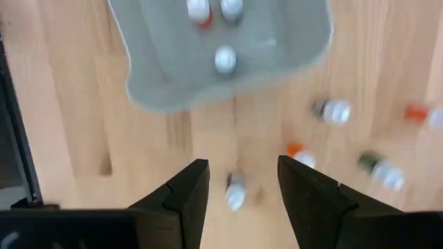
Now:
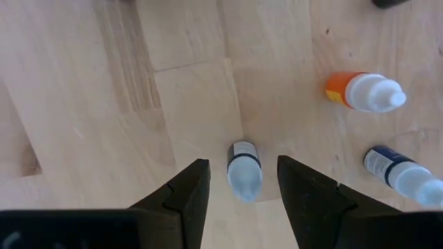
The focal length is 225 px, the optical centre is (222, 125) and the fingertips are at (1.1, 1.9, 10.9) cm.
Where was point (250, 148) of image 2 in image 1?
[241, 177]
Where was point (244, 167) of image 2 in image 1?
[236, 189]
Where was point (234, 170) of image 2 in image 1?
[230, 190]
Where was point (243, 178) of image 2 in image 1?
[235, 195]
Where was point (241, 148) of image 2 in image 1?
[235, 177]
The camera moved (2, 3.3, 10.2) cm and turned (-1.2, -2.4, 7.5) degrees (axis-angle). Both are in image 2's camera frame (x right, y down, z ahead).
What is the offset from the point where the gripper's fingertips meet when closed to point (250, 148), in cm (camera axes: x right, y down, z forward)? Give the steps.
Match in image 1: (241, 177)
Lens distortion: small
Corrected for the turn = (241, 177) rotated by (1.2, 2.4, -7.5) degrees = (257, 169)
Disparity in y = 169 - 148 = 21 px
Pixels from centre = 169 - 125 = 44 px
Depth = (focal length * move down - pixels from centre * move ahead) / disparity = (225 * 3.3 - 44 * 10.2) / 21 = (742.5 - 448.8) / 21 = 293.7 / 21 = 14.0 cm
Right of the camera = (x - centre x) * depth / focal length = (250 - 222) * 14.0 / 225 = 1.7 cm
Down from the camera = (y - centre y) * depth / focal length = (148 - 125) * 14.0 / 225 = 1.4 cm
Offset = (right, down, depth) - fingertips = (1.7, 1.4, 14.0) - (1.1, 1.9, 10.9) = (0.6, -0.5, 3.1) cm
Between the fingers? no
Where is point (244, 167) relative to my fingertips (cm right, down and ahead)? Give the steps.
Match in image 1: (236, 189)
Lens distortion: small
Corrected for the turn = (236, 189) rotated by (1.2, 2.4, -7.5) degrees = (253, 181)
Disparity in y = 181 - 167 = 14 px
Pixels from centre = 181 - 125 = 56 px
Depth = (focal length * move down - pixels from centre * move ahead) / disparity = (225 * 3.3 - 56 * 10.2) / 14 = (742.5 - 571.2) / 14 = 171.3 / 14 = 12.2 cm
Right of the camera = (x - centre x) * depth / focal length = (244 - 222) * 12.2 / 225 = 1.2 cm
Down from the camera = (y - centre y) * depth / focal length = (167 - 125) * 12.2 / 225 = 2.3 cm
Offset = (right, down, depth) - fingertips = (1.2, 2.3, 12.2) - (1.1, 1.9, 10.9) = (0.1, 0.4, 1.3) cm
Between the fingers? maybe
